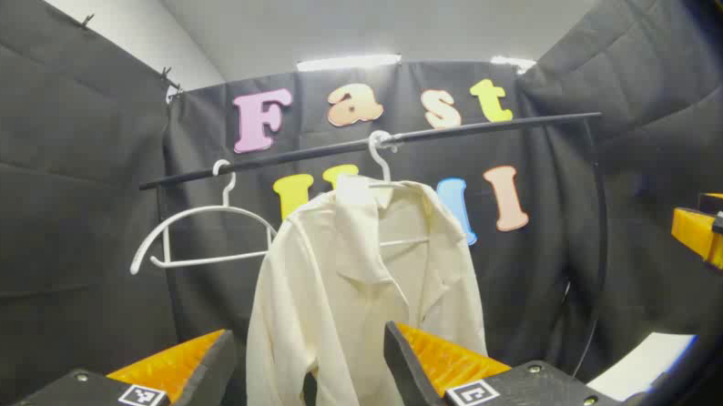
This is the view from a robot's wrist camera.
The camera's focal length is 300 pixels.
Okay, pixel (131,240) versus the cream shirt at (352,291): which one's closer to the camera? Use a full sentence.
The nearer to the camera, of pixel (131,240) and the cream shirt at (352,291), is the cream shirt at (352,291).
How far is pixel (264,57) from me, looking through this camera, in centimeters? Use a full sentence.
The distance between the lens and pixel (264,57) is 256.6 cm.
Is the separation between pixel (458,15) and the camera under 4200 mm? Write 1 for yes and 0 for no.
1
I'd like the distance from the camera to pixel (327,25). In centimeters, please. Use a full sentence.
Pixel (327,25) appears at a camera distance of 217.3 cm.
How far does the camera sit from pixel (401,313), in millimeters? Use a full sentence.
The depth of pixel (401,313) is 396 mm.
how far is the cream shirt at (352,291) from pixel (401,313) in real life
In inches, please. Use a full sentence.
In the real scene, pixel (401,313) and the cream shirt at (352,291) are separated by 3.2 in, point to point.
